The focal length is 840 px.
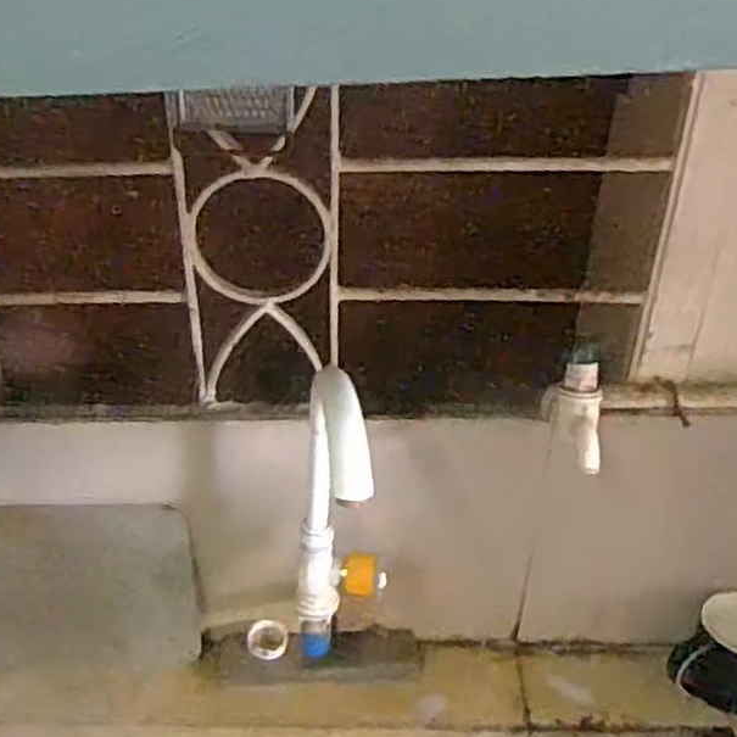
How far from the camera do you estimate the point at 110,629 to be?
32.73 inches

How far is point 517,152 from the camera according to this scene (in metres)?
0.698

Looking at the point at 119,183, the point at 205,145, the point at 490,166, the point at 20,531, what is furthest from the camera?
the point at 119,183

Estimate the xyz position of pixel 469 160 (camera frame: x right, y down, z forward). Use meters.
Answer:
(0.079, -0.164, 0.692)

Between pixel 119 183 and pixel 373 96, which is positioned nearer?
pixel 373 96

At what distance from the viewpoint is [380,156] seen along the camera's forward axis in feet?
2.180

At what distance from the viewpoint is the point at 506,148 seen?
69.5 cm

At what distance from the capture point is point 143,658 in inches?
33.28

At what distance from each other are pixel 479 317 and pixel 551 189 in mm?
119

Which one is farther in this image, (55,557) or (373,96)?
(55,557)

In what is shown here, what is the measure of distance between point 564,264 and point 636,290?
2.52 inches

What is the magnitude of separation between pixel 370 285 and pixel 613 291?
0.209 meters

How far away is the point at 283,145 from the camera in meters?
0.636

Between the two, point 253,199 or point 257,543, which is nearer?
point 253,199

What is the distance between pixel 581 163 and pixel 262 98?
264 mm

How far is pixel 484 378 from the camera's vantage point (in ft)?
2.520

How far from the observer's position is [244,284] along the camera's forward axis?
0.693 meters

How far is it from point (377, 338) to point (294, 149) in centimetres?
17.7

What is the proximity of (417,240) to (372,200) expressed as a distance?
0.055 metres

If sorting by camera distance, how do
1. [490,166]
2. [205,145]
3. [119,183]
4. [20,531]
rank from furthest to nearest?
[119,183] → [20,531] → [490,166] → [205,145]

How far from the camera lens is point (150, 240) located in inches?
36.75

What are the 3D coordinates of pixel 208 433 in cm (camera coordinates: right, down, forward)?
(-14.3, 5.8, 74.7)

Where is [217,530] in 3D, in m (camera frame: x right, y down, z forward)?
(-0.147, 0.157, 0.804)
